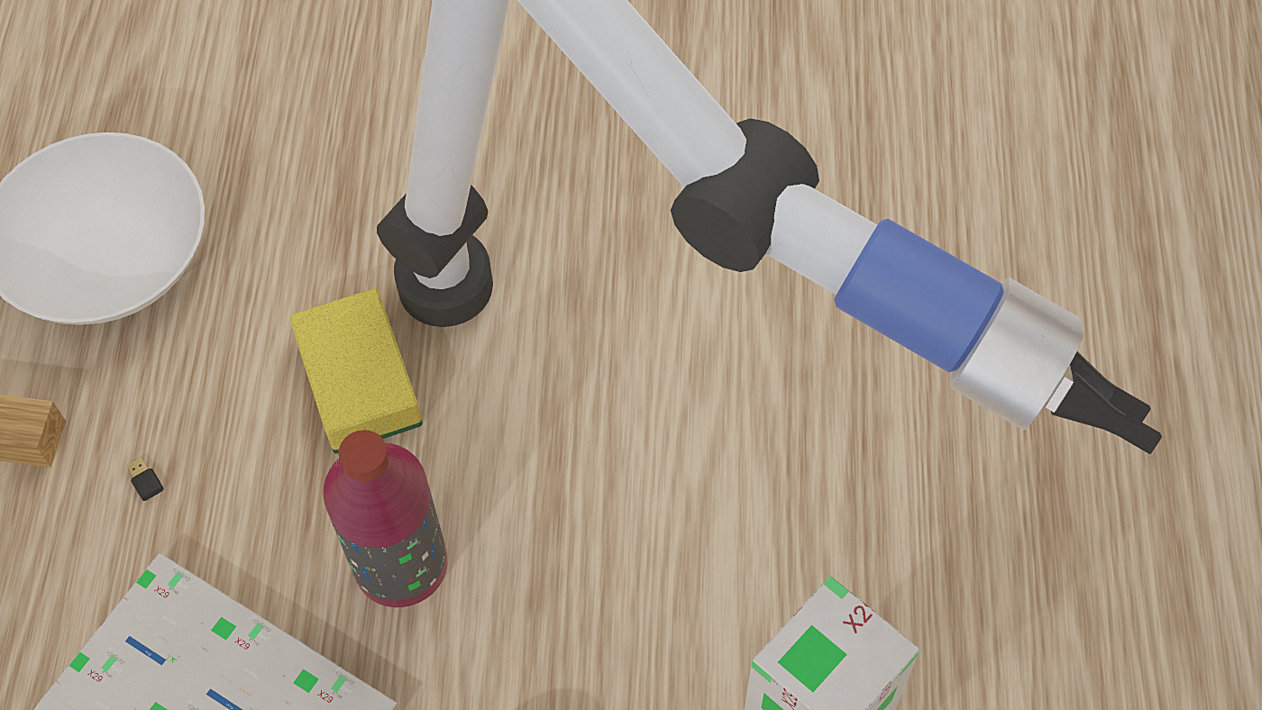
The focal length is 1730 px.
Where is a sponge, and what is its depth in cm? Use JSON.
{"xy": [355, 368], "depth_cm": 128.1}
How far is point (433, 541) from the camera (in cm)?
118.0
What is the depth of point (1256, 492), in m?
1.266
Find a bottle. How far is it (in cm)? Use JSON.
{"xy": [386, 520], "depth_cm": 111.1}
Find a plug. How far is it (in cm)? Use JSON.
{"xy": [144, 479], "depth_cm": 127.2}
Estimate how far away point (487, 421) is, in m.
1.301
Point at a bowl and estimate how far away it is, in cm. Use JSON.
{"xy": [96, 227], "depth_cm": 138.3}
